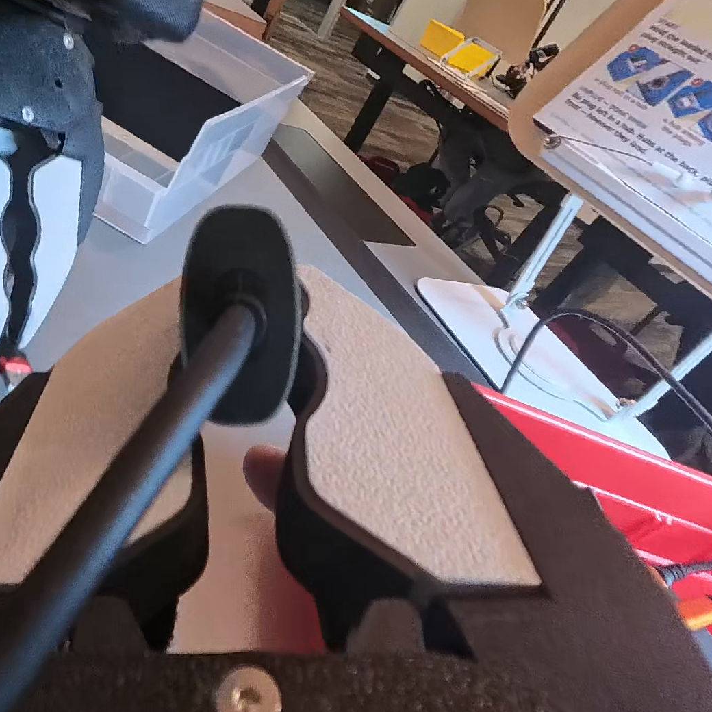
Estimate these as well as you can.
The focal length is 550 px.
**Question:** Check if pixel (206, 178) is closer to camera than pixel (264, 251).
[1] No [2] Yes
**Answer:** 1

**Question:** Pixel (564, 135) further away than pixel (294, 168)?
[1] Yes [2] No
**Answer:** 2

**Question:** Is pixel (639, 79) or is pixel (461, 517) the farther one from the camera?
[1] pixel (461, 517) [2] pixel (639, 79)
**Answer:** 2

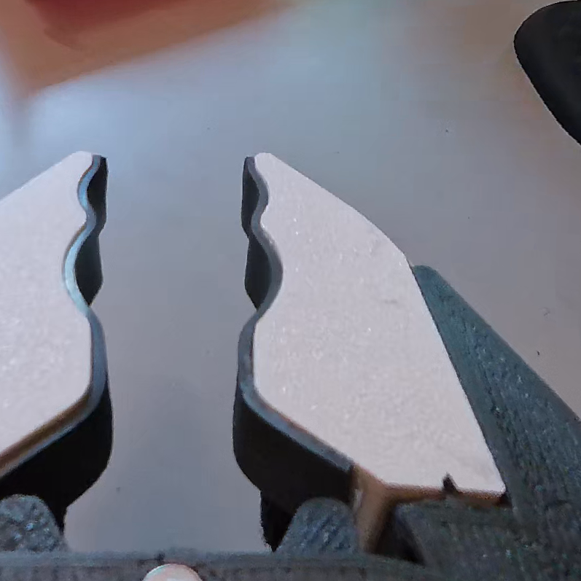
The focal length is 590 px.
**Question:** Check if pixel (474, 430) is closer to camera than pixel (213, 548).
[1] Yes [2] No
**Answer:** 1

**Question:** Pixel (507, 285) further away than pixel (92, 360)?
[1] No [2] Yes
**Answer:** 2

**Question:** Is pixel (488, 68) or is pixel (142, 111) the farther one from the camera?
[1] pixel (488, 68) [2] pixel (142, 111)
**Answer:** 1

